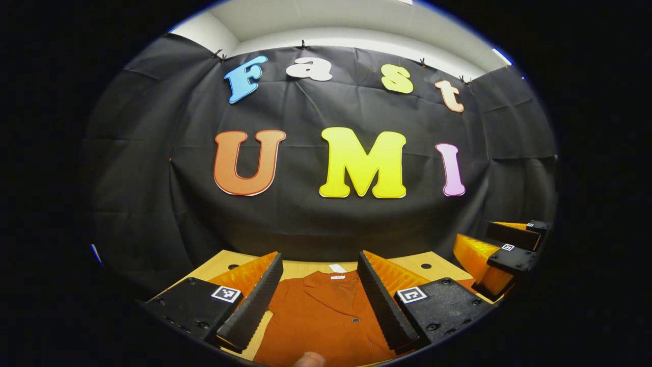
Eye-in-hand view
- distance camera to the wooden table at (223, 261): 0.558 m.
- depth reading for the surface at (335, 162): 0.594 m.
- the surface at (418, 242)–the wooden table at (223, 261) distance: 0.903 m.
- dist the surface at (335, 162) to the surface at (246, 135): 0.386 m.
- the surface at (418, 242) depth: 0.639 m.
- the surface at (426, 141) depth: 0.596 m.
- the surface at (246, 135) distance from viewpoint: 0.584 m.
